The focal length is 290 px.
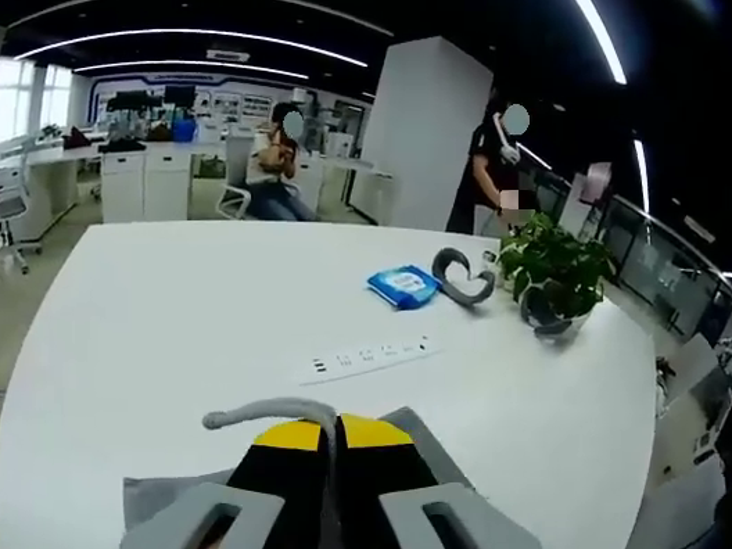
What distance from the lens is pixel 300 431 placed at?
0.289ft

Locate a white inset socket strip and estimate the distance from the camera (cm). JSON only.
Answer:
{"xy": [369, 356], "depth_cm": 46.1}

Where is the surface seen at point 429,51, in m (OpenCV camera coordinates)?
(0.814, -2.651, 2.716)

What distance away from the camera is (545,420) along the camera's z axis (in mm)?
406

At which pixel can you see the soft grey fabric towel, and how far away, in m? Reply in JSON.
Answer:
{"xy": [273, 408], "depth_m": 0.118}

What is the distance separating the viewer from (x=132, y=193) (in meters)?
1.749

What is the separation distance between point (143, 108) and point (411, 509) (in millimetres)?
6224

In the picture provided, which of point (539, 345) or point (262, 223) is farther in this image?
point (262, 223)

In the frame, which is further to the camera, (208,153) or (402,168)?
(402,168)

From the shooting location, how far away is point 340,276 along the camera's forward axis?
0.681 m

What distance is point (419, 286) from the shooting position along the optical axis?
691 mm

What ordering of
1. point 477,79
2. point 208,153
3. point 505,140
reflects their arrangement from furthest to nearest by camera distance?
point 477,79
point 208,153
point 505,140

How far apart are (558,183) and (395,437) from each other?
6930 millimetres

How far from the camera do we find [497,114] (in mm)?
1452

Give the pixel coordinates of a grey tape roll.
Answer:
(462, 277)

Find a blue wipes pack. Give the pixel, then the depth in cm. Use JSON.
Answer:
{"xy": [402, 286], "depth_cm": 66.1}

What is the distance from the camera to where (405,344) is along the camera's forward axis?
1.692ft

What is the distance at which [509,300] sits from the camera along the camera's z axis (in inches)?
33.30

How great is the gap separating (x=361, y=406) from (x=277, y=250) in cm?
47.3

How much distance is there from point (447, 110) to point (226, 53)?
438.1cm

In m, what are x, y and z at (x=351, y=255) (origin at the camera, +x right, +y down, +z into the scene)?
(-0.040, -0.051, 0.802)

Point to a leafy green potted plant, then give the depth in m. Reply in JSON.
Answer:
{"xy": [556, 269], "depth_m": 0.696}
